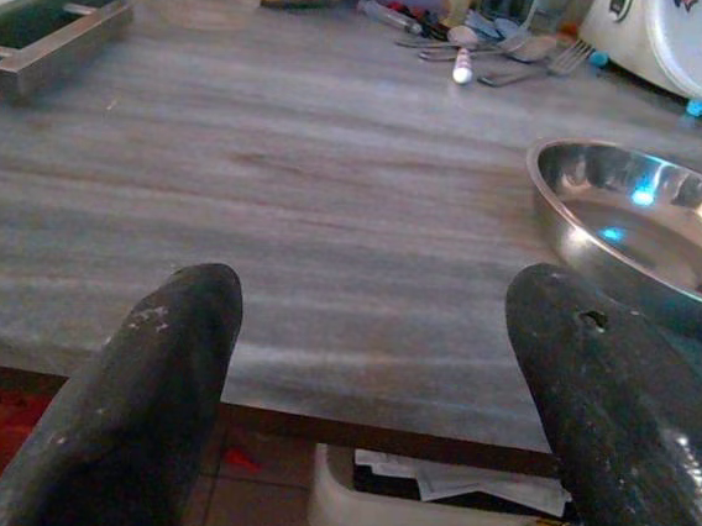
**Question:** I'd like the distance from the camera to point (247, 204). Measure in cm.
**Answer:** 20.6cm or so.

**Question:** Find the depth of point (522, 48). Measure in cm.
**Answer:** The depth is 53.1cm.

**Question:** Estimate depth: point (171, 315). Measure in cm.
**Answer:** 7.5cm or so.

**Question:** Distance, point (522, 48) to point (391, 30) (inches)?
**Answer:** That's roughly 5.7in.

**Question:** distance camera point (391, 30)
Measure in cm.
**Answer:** Looks like 49.0cm.

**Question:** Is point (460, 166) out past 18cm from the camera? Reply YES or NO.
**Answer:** YES

